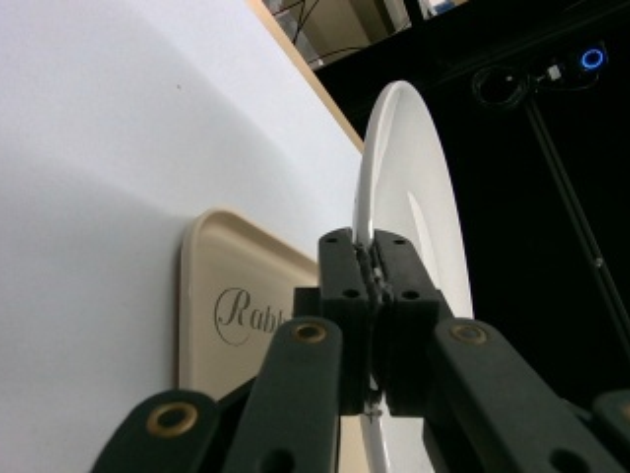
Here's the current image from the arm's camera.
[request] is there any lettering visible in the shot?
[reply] yes, there is
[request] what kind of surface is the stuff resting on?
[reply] a plain white tabletop
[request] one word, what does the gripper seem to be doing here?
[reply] grasping
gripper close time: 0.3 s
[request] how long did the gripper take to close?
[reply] The gripper took 0.3 s to close.
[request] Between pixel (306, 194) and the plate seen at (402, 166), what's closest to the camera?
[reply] The plate seen at (402, 166)
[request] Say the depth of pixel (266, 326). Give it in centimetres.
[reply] 24.7 centimeters
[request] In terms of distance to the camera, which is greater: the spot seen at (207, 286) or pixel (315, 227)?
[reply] Pixel (315, 227)
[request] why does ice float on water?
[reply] Ice is less dense than liquid water, so it floats.
